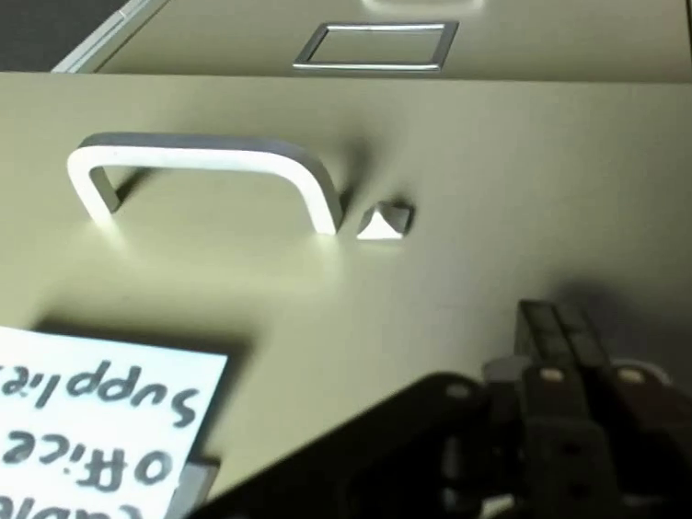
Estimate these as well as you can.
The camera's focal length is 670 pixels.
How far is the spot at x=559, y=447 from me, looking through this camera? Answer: approximately 9.4 cm
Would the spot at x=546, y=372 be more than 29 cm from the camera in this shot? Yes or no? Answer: no
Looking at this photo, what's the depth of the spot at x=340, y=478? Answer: approximately 9.5 cm
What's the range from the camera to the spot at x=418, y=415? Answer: approximately 11.0 cm
